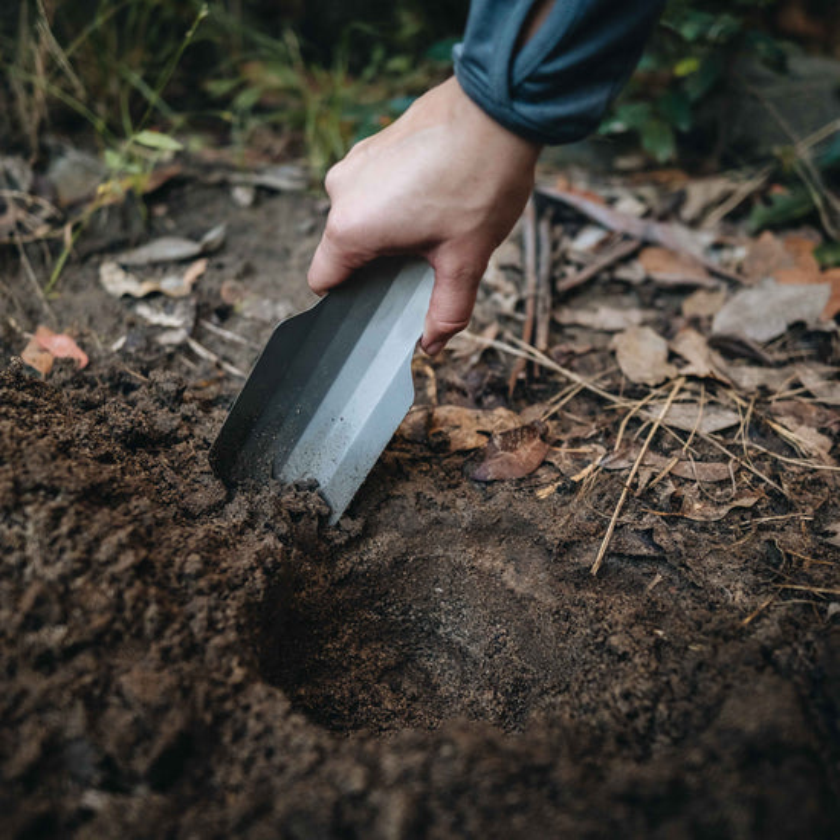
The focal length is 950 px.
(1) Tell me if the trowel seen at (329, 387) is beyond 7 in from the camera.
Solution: yes
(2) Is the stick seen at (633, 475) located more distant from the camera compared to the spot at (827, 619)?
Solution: yes
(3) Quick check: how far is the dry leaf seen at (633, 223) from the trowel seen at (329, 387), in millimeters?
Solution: About 269 mm.
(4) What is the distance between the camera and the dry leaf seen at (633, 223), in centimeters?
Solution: Roughly 59.2 cm.
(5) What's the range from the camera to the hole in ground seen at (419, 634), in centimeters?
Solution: The hole in ground seen at (419, 634) sits about 39.9 cm away.
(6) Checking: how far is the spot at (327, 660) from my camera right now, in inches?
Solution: It's about 15.1 in away.
